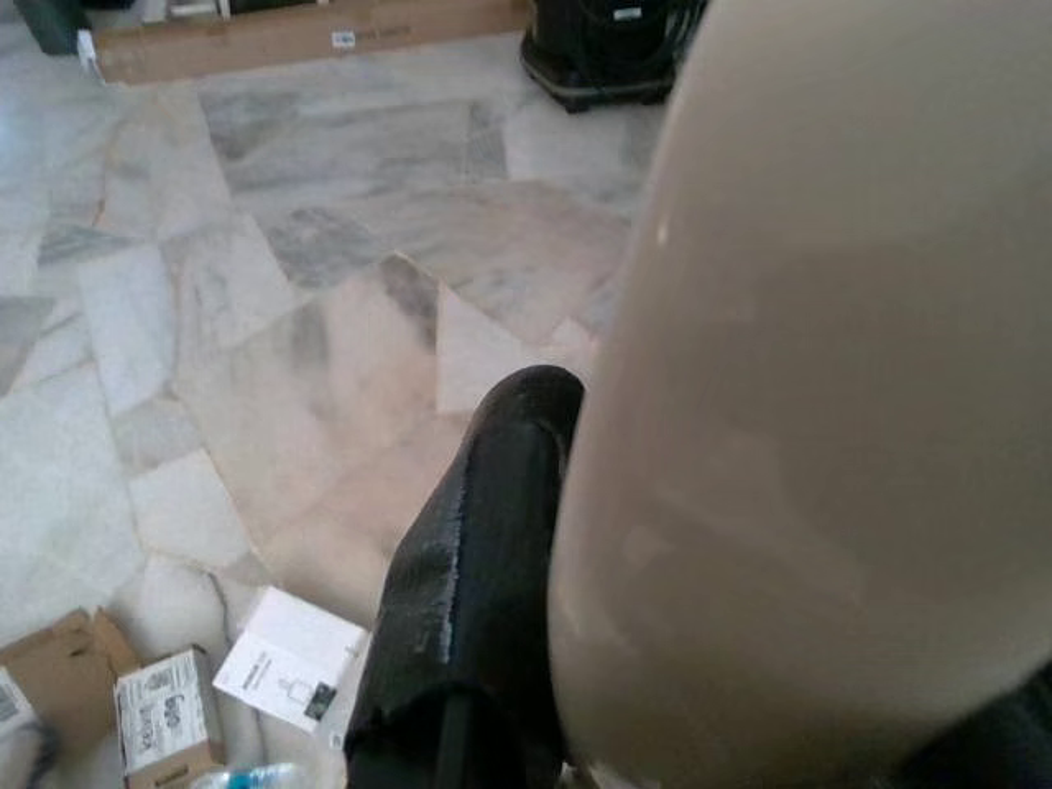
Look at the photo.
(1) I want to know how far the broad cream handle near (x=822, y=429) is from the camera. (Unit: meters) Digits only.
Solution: 0.05
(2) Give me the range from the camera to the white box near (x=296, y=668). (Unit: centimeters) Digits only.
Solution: 67
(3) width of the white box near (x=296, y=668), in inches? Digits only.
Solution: 5
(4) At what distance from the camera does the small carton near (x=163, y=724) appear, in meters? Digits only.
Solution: 0.64
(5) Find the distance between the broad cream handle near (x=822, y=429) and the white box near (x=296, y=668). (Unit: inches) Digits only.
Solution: 29
